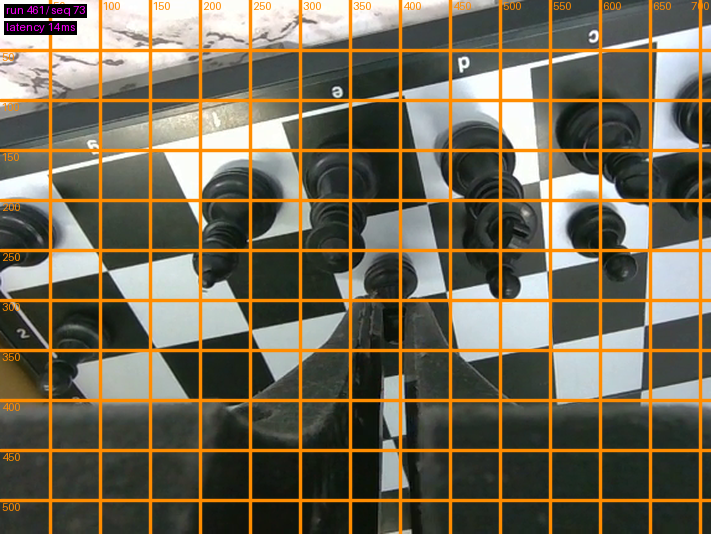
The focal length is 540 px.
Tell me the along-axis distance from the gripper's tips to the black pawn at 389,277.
To be level with the black pawn at 389,277, the gripper must still advance 0.011 meters.

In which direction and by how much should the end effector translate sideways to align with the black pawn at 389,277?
The sideways correction needed to align the end effector with the black pawn at 389,277 is 0.002 meters left.

